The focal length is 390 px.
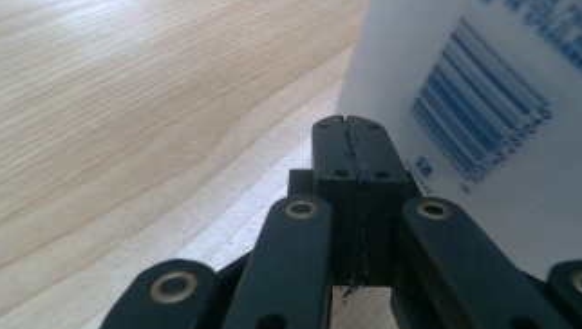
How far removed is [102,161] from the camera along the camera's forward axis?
0.134m

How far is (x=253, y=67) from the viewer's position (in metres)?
0.155

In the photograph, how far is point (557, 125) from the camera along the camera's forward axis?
0.191ft

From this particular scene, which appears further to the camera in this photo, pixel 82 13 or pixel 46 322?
pixel 82 13

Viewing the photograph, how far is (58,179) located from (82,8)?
0.078 metres

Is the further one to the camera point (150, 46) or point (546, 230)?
point (150, 46)

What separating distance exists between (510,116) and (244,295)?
0.173 ft

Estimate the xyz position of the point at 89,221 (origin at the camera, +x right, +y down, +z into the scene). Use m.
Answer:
(-0.061, 0.017, 0.125)

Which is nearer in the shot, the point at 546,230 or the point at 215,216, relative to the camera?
the point at 546,230

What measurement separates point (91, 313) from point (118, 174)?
43 mm

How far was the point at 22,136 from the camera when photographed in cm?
13.7

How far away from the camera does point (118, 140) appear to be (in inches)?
5.44

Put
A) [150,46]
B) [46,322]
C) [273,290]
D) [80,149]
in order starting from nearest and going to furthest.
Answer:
[273,290], [46,322], [80,149], [150,46]

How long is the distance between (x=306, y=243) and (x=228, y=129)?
0.276 feet

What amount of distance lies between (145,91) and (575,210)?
137 millimetres

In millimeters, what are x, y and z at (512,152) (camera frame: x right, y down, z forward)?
(40, -2, 68)

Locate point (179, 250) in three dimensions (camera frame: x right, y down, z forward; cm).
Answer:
(-3.3, 2.6, 12.2)

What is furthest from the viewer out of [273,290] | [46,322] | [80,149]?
[80,149]

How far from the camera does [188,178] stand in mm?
133

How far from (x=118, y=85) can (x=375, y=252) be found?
11.5cm

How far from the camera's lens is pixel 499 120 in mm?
68

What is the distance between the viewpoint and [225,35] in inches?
6.38

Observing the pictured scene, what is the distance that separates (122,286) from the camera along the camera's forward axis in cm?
11.7
